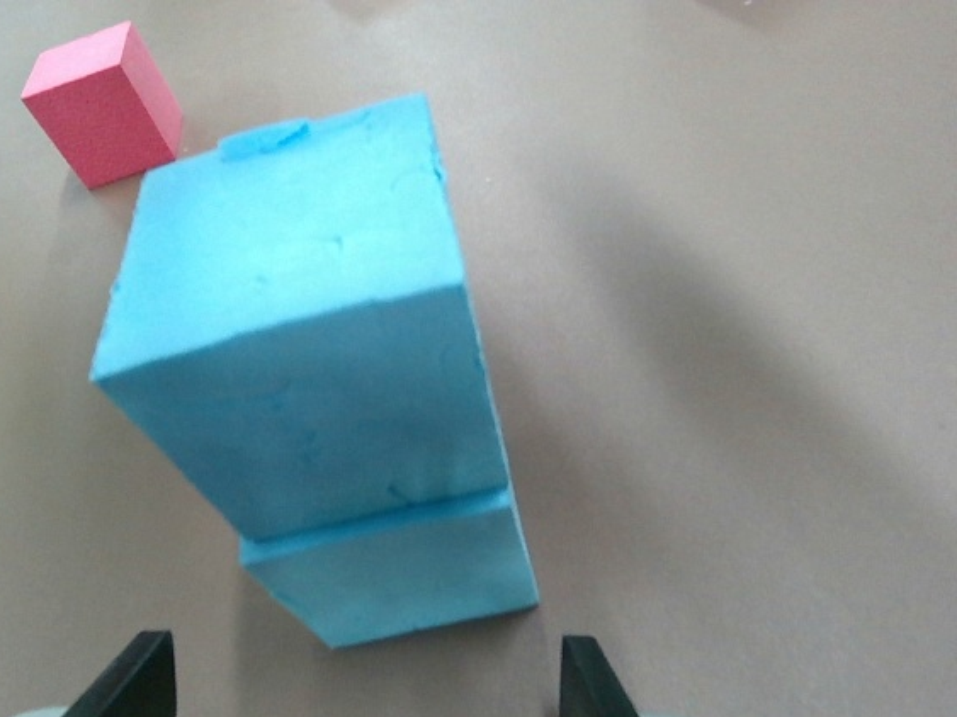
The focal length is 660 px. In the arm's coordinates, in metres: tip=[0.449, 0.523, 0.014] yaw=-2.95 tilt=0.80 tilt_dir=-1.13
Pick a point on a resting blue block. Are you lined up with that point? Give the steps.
Resting blue block: pixel (289, 344)
Where the gripper would land if lowered straight down: (403, 679)
Gap right in the image ~ 0.013 m (as if seen from straight overhead; perspective puts the point's pixel left of the landing spot)
Gap up in the image ~ 0.020 m
Image right, in the arm's axes = (cos(yaw), sin(yaw)) = (cos(-2.95), sin(-2.95)) = (-0.982, -0.190)
Image up, in the arm's axes = (-sin(yaw), cos(yaw)) = (0.190, -0.982)
Move = gap right * image right + gap up * image up = 0.013 * (-0.982, -0.190) + 0.020 * (0.190, -0.982) = (-0.009, -0.022) m
Target = tip + move = (0.449, 0.523) + (-0.009, -0.022) = (0.440, 0.501) m
Distance to move = sqrt((-0.009)**2 + (-0.022)**2) = 0.024 m
Lined up (within 0.02 m)? 0.024 >= 0.02, so no
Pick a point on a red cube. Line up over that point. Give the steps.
Red cube: pixel (97, 94)
Where the gripper would land if lowered straight down: (403, 679)
Gap right in the image ~ -0.160 m
Gap up in the image ~ 0.308 m
Image right, in the arm's axes = (cos(yaw), sin(yaw)) = (cos(-2.95), sin(-2.95)) = (-0.982, -0.190)
Image up, in the arm's axes = (-sin(yaw), cos(yaw)) = (0.190, -0.982)
Move = gap right * image right + gap up * image up = -0.160 * (-0.982, -0.190) + 0.308 * (0.190, -0.982) = (0.216, -0.272) m
Target = tip + move = (0.449, 0.523) + (0.216, -0.272) = (0.665, 0.251) m
Distance to move = sqrt(0.216**2 + (-0.272)**2) = 0.347 m
Lined up already (within 0.02 m)? 0.347 >= 0.02, so no
